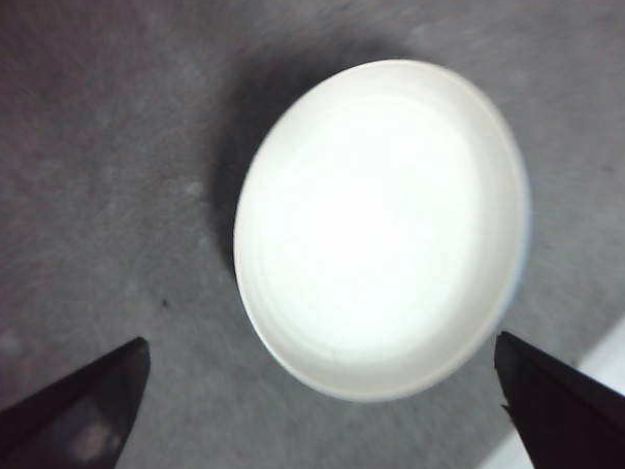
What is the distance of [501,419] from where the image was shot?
0.37 metres

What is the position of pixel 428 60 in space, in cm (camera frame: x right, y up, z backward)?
(7.8, 11.7, -31.4)

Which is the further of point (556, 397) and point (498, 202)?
point (498, 202)

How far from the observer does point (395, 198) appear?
0.31 m

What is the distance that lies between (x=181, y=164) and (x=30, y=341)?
12.5cm

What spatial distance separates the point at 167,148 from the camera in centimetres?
26.7

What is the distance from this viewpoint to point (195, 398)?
0.29 meters

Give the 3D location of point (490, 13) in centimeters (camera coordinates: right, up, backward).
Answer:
(12.3, 15.3, -32.4)

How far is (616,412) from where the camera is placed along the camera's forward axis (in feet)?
0.26

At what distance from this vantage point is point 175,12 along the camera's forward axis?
0.26 meters

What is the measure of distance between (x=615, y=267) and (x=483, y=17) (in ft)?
0.78

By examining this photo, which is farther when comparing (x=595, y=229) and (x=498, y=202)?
(x=595, y=229)

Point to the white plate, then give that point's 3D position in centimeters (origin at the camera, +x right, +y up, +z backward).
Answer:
[384, 225], at (4.8, 0.6, -30.9)

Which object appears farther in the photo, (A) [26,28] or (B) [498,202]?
(B) [498,202]

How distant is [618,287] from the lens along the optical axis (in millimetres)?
396

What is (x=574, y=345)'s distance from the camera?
38.8 centimetres

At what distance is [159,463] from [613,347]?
0.37 m
